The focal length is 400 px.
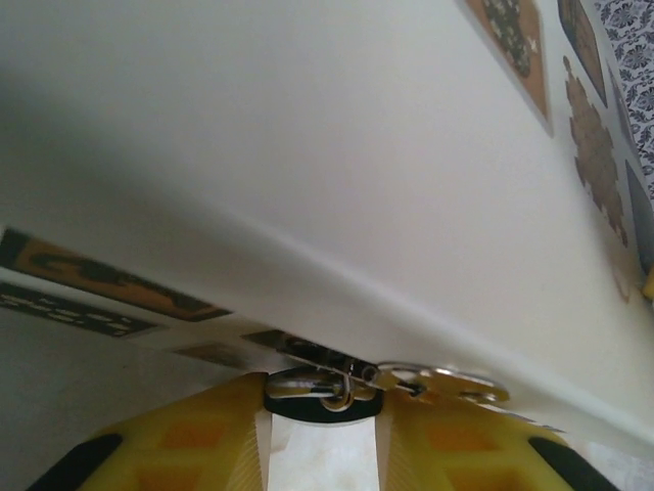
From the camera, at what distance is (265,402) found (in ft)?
0.273

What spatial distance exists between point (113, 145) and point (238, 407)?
5.6cm

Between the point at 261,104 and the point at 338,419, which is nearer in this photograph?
the point at 261,104

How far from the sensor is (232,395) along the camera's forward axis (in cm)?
8.0

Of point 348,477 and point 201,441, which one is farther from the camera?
point 348,477

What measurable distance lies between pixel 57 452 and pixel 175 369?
1.12 inches

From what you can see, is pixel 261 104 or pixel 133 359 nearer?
pixel 261 104

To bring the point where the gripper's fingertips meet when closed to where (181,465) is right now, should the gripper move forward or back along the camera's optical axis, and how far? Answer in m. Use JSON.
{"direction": "back", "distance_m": 0.035}

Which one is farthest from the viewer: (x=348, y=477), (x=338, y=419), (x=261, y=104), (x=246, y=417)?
(x=348, y=477)

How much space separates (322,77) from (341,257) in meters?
0.018

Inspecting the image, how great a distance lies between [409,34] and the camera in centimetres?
5.0

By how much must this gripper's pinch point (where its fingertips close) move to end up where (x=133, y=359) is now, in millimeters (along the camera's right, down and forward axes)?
(-45, -8, 1)

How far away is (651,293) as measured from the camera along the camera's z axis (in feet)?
0.309

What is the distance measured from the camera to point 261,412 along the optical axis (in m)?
0.077

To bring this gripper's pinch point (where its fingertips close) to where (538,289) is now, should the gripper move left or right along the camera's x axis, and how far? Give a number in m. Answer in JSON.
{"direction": "right", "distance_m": 0.031}

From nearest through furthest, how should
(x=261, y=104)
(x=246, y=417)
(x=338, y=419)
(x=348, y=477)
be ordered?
1. (x=261, y=104)
2. (x=246, y=417)
3. (x=338, y=419)
4. (x=348, y=477)

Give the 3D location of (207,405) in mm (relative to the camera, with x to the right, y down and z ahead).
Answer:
(-21, 29, 75)

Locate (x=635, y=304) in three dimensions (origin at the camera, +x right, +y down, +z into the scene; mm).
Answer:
(70, 12, 88)

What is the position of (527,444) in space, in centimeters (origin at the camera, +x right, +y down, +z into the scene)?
(3.2, 3.0, 6.2)

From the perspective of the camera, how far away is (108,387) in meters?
0.090

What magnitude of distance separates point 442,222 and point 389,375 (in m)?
0.030

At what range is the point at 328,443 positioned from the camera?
0.127 metres

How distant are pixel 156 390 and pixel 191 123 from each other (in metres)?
0.082

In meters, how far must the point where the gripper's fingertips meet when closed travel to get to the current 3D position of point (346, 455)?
0.051

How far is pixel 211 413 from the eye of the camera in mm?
72

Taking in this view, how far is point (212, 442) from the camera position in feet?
0.229
